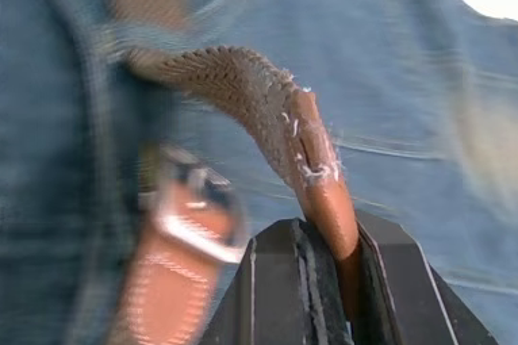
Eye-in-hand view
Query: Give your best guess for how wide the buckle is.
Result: about 3.8 centimeters
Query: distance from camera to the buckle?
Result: about 19.3 centimeters
